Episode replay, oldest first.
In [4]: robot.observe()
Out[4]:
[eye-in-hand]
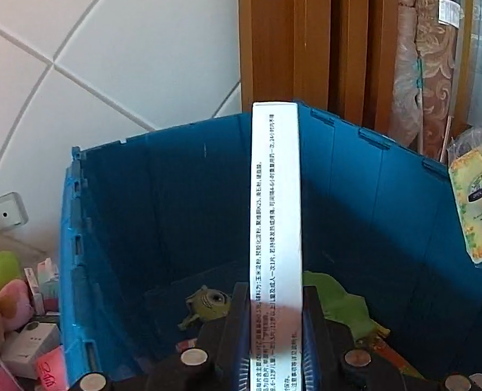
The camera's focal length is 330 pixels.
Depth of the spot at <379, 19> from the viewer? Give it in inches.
30.6 in.
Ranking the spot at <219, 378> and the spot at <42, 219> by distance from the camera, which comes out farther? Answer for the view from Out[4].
The spot at <42, 219>.
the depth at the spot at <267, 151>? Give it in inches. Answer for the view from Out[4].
4.9 in.
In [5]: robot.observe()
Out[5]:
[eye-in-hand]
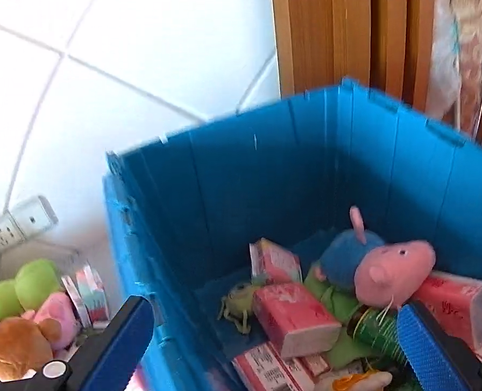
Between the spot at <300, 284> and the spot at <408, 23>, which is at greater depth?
The spot at <408, 23>.
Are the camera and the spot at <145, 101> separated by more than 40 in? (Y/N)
N.
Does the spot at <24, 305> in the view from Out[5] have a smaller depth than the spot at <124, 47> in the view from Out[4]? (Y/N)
Y.
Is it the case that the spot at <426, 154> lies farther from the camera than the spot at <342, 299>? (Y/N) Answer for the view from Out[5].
N.
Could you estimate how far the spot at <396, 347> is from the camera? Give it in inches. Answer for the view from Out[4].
17.0 in.
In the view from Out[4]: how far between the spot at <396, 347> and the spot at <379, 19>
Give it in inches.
32.6 in.
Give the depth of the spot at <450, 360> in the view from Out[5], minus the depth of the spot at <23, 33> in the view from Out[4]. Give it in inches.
-17.8 in.
